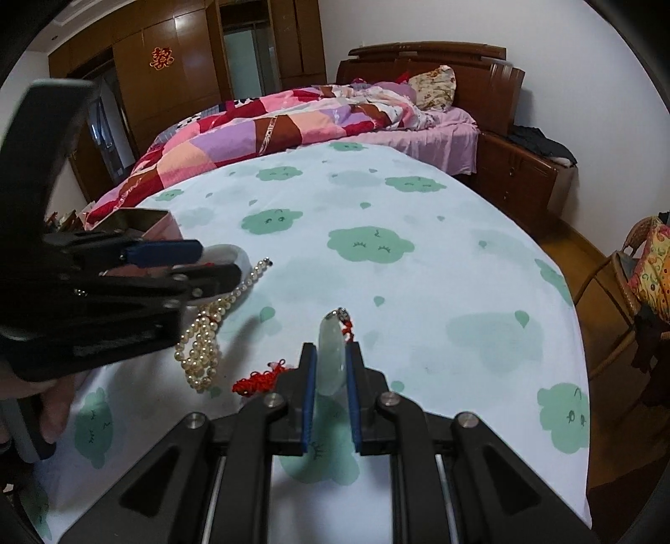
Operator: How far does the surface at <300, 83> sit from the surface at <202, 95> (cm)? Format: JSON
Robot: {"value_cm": 126.5}
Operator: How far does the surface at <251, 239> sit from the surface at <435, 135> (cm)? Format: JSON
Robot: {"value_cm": 122.4}
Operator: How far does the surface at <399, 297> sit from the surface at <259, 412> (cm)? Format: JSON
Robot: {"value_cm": 12.1}
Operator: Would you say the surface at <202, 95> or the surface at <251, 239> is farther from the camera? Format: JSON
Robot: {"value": "surface at <202, 95>"}
